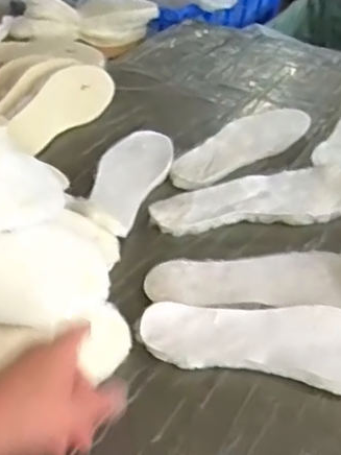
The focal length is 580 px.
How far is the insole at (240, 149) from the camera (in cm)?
87.8
